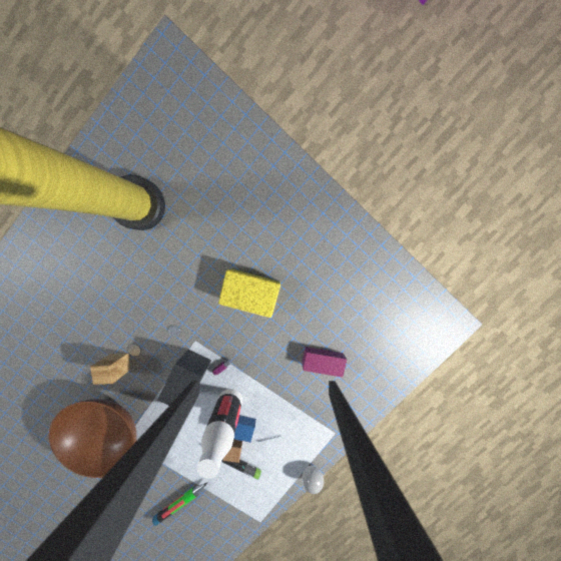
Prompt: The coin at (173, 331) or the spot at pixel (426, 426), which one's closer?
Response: coin at (173, 331)

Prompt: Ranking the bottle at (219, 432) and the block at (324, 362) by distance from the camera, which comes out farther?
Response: block

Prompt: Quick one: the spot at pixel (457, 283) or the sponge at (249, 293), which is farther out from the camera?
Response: spot at pixel (457, 283)

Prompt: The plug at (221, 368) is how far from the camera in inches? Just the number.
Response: 17.0

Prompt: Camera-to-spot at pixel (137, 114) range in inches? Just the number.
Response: 15.0

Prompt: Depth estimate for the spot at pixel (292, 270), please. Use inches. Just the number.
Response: 16.5

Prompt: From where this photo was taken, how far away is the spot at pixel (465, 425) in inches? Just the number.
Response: 45.7

